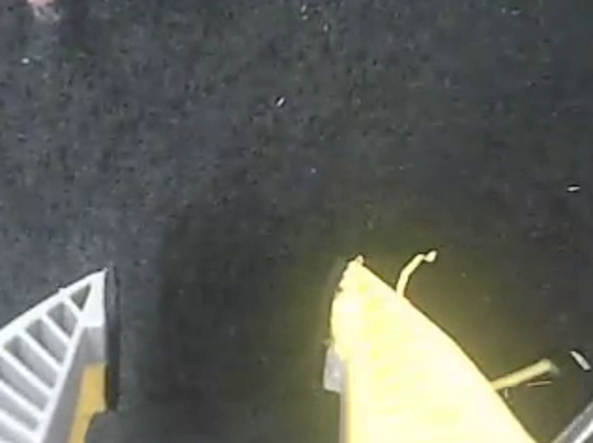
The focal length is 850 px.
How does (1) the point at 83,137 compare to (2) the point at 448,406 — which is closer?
(2) the point at 448,406

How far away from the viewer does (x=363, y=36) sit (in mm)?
138

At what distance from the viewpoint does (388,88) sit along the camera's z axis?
14.0 cm

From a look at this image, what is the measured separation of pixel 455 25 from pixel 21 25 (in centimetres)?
7.0

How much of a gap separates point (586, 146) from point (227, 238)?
60 mm

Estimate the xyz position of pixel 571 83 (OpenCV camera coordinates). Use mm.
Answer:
(44, -23, 143)

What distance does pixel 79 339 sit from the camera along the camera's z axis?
0.107 metres

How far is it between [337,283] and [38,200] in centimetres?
5.1

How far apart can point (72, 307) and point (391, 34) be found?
6.7cm

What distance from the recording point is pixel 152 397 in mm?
139

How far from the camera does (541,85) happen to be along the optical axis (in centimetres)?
14.3

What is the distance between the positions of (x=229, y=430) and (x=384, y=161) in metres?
0.051

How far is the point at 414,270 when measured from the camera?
0.142m

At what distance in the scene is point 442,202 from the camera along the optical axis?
0.467ft

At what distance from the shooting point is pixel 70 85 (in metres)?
0.133

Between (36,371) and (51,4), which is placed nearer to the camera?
(36,371)

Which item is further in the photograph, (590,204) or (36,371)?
(590,204)

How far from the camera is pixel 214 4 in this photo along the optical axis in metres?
0.135

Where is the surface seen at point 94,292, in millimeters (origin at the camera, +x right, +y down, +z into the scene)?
(-28, 10, 117)

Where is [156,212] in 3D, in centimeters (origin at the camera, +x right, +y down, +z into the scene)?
(-2.3, -0.1, 13.7)

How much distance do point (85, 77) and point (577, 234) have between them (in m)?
0.084
